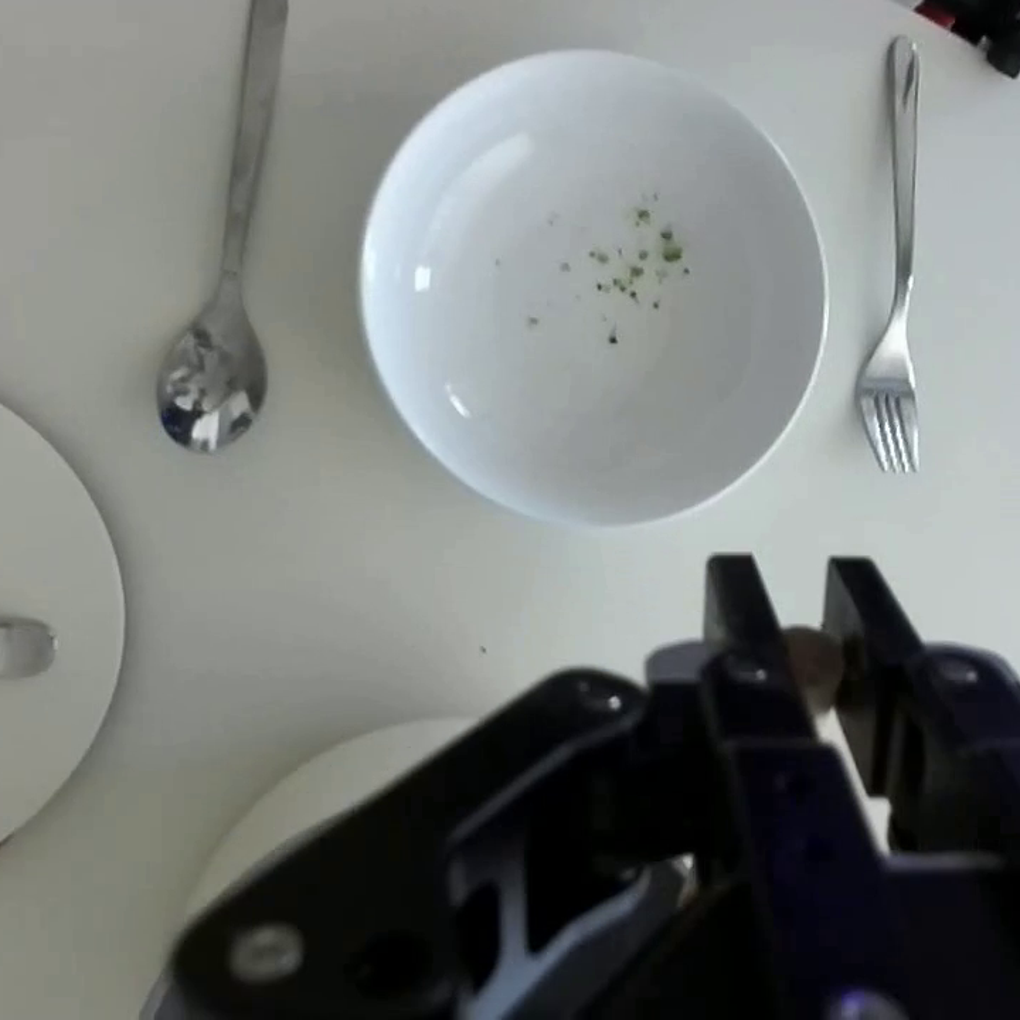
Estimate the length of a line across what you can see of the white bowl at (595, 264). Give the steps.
Physical size ≈ 17.8 cm
Edge pixels: (361, 288), (825, 288)
Size in pixels = 825 − 361 = 464 px
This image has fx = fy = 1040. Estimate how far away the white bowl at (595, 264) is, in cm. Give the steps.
Distance from the camera = focal length × physical size ÷ size in pixels = 1040 × 17.8 ÷ 464 = 39.9 cm
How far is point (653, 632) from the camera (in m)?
0.460
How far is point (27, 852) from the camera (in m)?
0.412
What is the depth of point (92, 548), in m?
0.400
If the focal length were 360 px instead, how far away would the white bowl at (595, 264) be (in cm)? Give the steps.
Distance from the camera = focal length × physical size ÷ size in pixels = 360 × 17.8 ÷ 464 = 13.8 cm
